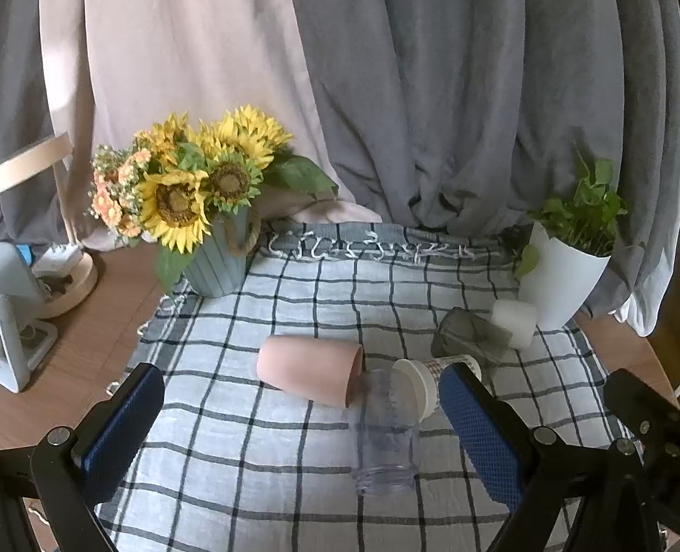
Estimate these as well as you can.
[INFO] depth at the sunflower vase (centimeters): 46.1
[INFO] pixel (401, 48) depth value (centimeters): 40.9
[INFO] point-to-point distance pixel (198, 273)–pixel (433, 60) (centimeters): 48.2
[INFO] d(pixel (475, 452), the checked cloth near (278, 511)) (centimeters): 27.6
